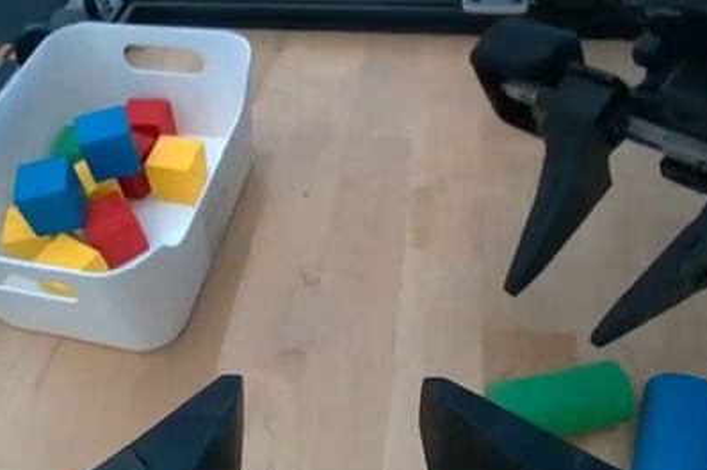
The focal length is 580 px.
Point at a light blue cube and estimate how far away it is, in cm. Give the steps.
Pixel: (102, 127)
Endpoints: (96, 110), (117, 177)
Span in pixels = √((117 − 96)² + (177 − 110)²) = 70 px
Actual span ≈ 4.0 cm
Depth = focal length × actual span ÷ span in pixels = 580 × 4.0 ÷ 70 = 33.1 cm
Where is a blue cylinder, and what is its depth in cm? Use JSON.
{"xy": [675, 445], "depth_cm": 24.3}
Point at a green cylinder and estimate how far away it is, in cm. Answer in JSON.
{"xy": [576, 401], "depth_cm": 25.9}
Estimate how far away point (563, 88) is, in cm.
23.3
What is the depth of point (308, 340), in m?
0.320
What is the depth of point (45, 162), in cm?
32.4
